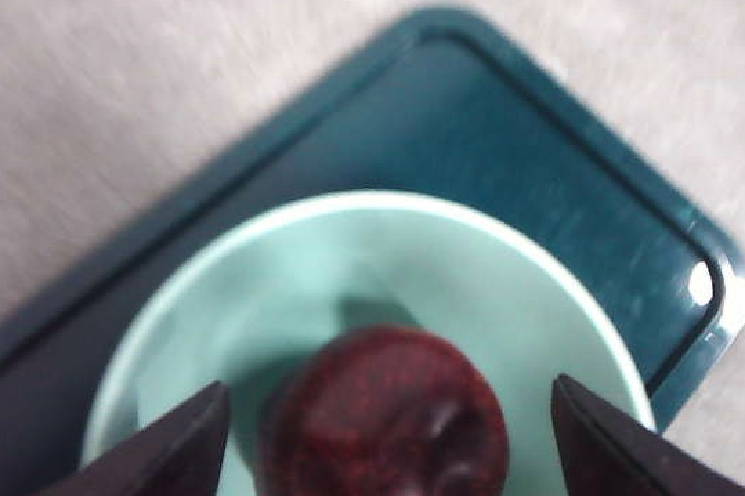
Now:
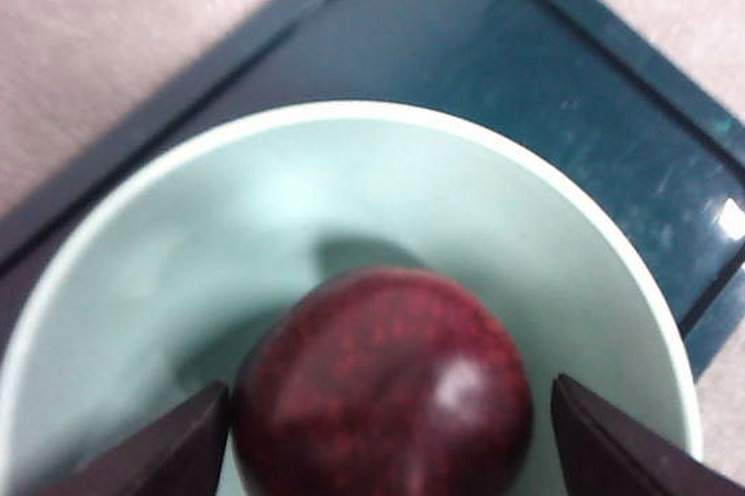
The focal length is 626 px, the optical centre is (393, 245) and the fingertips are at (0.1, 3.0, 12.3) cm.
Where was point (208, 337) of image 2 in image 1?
[239, 376]
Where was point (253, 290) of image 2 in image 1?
[280, 338]
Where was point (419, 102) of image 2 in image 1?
[427, 189]
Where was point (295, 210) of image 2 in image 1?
[322, 278]
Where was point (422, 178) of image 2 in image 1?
[431, 256]
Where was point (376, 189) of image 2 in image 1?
[390, 263]
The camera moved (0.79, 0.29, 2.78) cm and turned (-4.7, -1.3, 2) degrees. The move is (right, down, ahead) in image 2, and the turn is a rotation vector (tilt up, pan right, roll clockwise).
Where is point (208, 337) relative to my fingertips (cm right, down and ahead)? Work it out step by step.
Match in image 1: (239, 376)
Lens distortion: small
Corrected for the turn = (239, 376) rotated by (4.7, 1.3, -2) degrees = (260, 328)
Shift in x = 260 - 208 = 52 px
Pixels from centre = 260 - 393 = -133 px
Depth = (focal length · move right - pixels from centre · move ahead) / shift = (626 · 0.79 - (-133) · 2.78) / 52 = (494.54 - (-369.74)) / 52 = 864.28 / 52 = 16.6 cm
Right of the camera = (x - centre x) · depth / focal length = (208 - 393) · 16.6 / 626 = -4.9 cm
Down from the camera = (y - centre y) · depth / focal length = (337 - 245) · 16.6 / 626 = 2.4 cm
From the fingertips = (right, down, depth) - fingertips = (-4.9, 2.4, 16.6) - (0.1, 3.0, 12.3) = (-5.0, -0.6, 4.3) cm
Between the fingers? no
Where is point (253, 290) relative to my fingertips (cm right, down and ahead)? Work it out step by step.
Match in image 1: (280, 338)
Lens distortion: small
Corrected for the turn = (280, 338) rotated by (4.7, 1.3, -2) degrees = (298, 289)
Shift in x = 298 - 253 = 45 px
Pixels from centre = 298 - 393 = -95 px
Depth = (focal length · move right - pixels from centre · move ahead) / shift = (626 · 0.79 - (-95) · 2.78) / 45 = (494.54 - (-264.1)) / 45 = 758.64 / 45 = 16.9 cm
Right of the camera = (x - centre x) · depth / focal length = (253 - 393) · 16.9 / 626 = -3.8 cm
Down from the camera = (y - centre y) · depth / focal length = (290 - 245) · 16.9 / 626 = 1.2 cm
From the fingertips = (right, down, depth) - fingertips = (-3.8, 1.2, 16.9) - (0.1, 3.0, 12.3) = (-3.9, -1.8, 4.6) cm
Between the fingers? no
